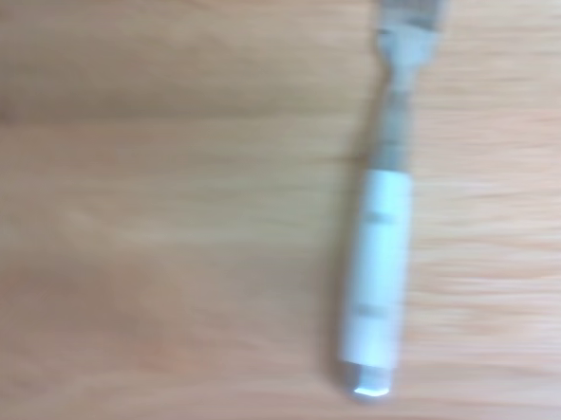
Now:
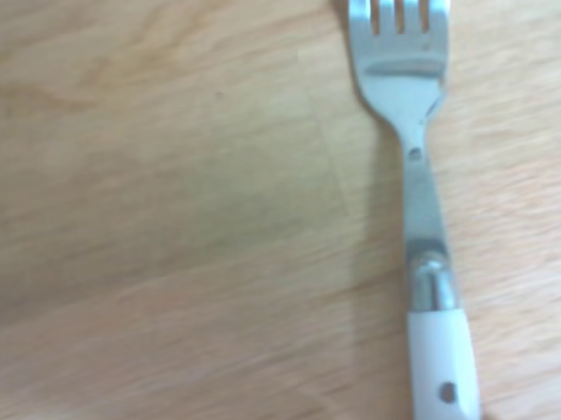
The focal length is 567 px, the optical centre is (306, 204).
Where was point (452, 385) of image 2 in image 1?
[381, 216]
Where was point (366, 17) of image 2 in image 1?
out of view
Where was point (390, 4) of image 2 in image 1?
out of view
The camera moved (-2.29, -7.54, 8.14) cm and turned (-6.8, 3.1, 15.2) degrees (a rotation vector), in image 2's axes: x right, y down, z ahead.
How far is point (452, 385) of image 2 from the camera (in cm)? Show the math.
In image 1: (381, 216)
Lens distortion: small
Without the rotation = (381, 216) rotated by (6.8, -3.1, -15.2) degrees = (342, 133)
Disparity in y = 133 - 385 = -252 px
Pixels from centre = 133 - 204 = -71 px
Depth = (focal length * move down - pixels from centre * move ahead) / disparity = (567 * (-7.54) - (-71) * 8.14) / (-252) = (-4275.18 - (-577.94)) / (-252) = -3697.24 / (-252) = 14.7 cm
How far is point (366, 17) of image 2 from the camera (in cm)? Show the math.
In image 1: out of view, so can't triangulate
Depth ≈ 16.6 cm
